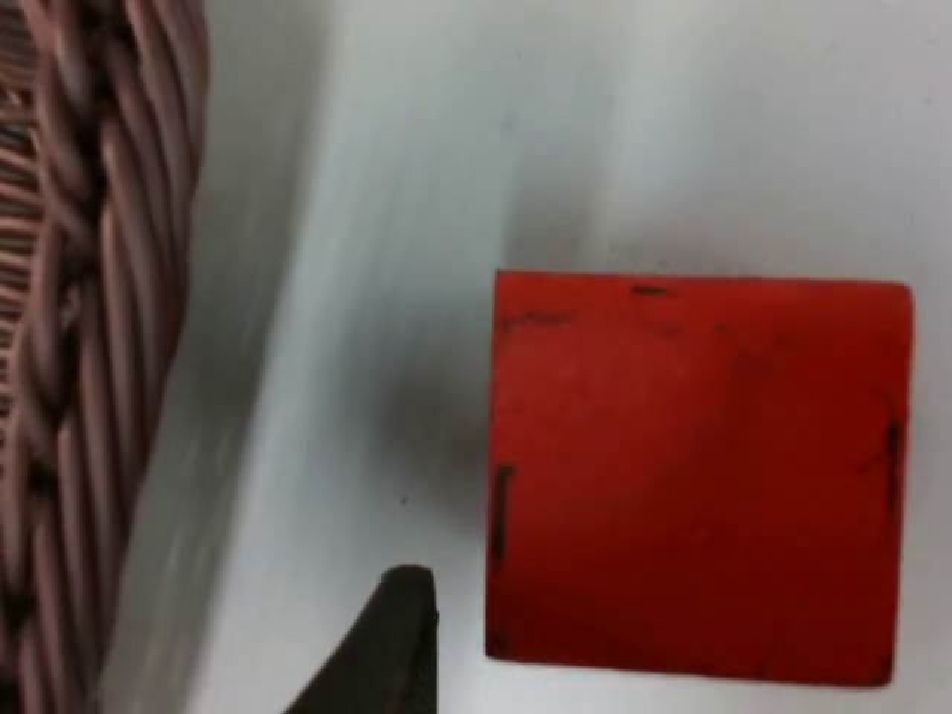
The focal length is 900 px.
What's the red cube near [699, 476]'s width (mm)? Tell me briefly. To grasp the red cube near [699, 476], the gripper must open about 49 millimetres.
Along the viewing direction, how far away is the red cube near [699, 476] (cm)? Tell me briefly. In this image, the depth of the red cube near [699, 476] is roughly 11.2 centimetres.
